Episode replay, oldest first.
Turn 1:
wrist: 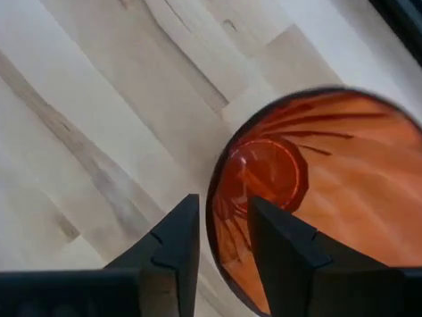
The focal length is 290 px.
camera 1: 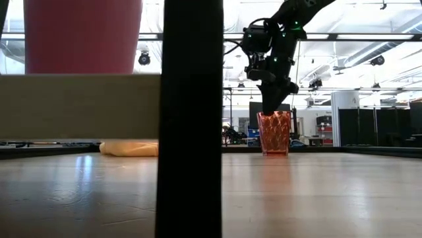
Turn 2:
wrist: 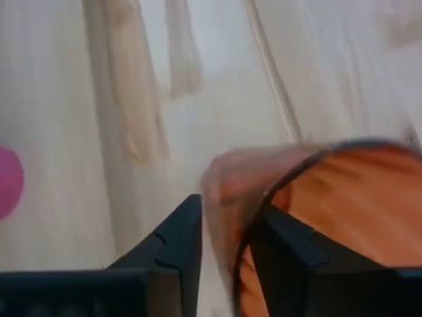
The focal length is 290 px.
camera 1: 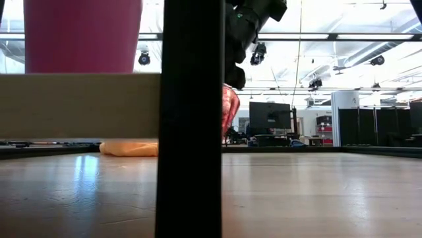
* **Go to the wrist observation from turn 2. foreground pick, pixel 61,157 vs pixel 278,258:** pixel 278,258
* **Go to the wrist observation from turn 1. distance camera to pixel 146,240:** 3 inches
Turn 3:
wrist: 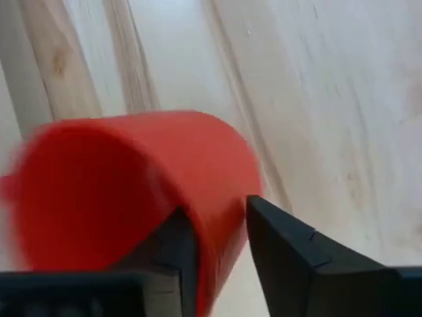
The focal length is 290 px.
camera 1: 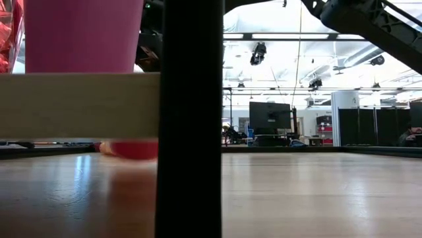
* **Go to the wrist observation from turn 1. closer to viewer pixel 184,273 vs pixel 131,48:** pixel 184,273
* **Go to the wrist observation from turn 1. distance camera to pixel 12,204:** 8 inches
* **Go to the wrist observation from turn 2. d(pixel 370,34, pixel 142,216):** 9 inches
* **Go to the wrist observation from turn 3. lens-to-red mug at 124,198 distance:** 5 inches
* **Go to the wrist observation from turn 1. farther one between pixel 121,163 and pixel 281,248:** pixel 121,163
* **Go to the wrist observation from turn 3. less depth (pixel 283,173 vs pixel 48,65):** pixel 283,173
